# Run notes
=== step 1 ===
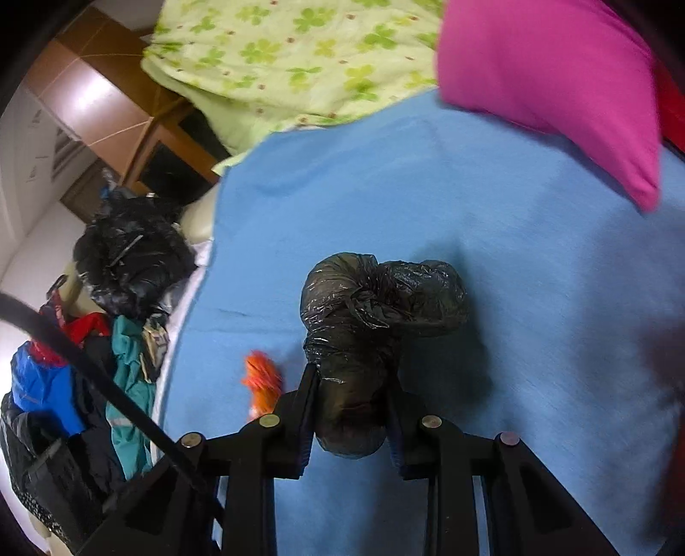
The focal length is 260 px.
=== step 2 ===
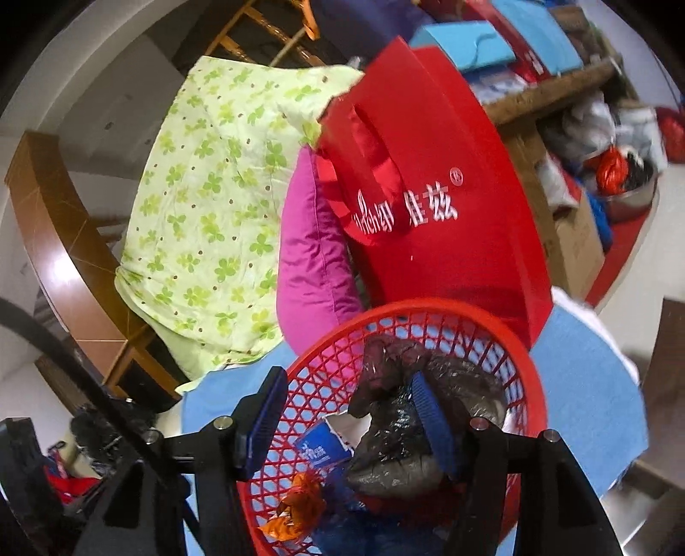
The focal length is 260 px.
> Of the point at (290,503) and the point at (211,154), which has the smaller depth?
the point at (290,503)
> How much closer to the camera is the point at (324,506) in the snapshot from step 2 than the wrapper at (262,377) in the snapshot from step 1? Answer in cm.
7.2 cm
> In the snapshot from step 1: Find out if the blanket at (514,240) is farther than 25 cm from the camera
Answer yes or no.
no
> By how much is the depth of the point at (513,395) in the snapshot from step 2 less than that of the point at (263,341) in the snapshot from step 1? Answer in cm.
14.2 cm
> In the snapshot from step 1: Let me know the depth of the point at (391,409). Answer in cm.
approximately 8.9 cm
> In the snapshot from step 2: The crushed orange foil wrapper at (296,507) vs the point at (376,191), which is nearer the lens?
the crushed orange foil wrapper at (296,507)
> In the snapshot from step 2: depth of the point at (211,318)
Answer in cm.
approximately 101.7 cm
